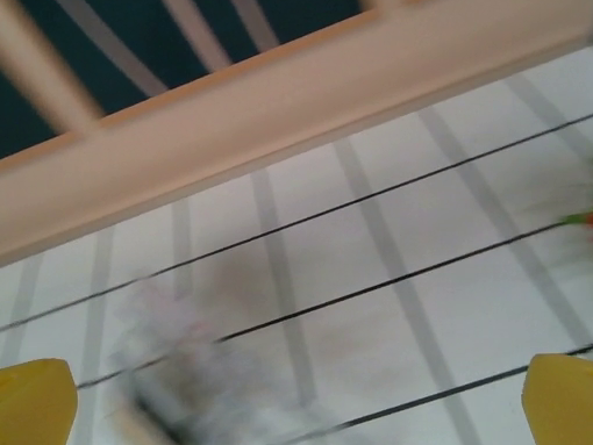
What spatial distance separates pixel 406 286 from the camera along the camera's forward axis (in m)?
0.39

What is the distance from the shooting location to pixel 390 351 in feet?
1.17

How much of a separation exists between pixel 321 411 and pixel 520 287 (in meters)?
0.18

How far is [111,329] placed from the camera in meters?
0.45

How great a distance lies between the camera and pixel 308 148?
53.2 centimetres

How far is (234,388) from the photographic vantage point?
31.0 cm

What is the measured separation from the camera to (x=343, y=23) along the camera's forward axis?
46.9 cm

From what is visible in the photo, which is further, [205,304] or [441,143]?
[441,143]

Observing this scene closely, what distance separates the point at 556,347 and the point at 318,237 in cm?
21.5

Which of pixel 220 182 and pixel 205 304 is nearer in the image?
pixel 205 304

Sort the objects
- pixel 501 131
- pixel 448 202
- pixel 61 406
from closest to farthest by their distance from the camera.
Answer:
pixel 61 406, pixel 448 202, pixel 501 131

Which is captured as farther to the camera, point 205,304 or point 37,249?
point 37,249

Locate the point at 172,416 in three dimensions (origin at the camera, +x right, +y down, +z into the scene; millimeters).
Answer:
(-79, 123, 292)

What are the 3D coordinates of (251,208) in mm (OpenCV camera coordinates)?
(-48, -15, 497)

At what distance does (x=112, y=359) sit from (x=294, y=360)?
18.1 cm

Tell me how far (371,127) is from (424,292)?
8.65 inches

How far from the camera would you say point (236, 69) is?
0.48 m

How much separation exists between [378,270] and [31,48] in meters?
0.38

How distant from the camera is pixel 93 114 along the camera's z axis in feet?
1.59

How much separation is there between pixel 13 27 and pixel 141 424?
365 millimetres

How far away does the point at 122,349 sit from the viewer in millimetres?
431

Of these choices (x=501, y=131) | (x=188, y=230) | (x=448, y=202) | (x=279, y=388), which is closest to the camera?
(x=279, y=388)

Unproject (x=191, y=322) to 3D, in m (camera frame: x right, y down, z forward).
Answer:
(-0.069, 0.065, 0.300)
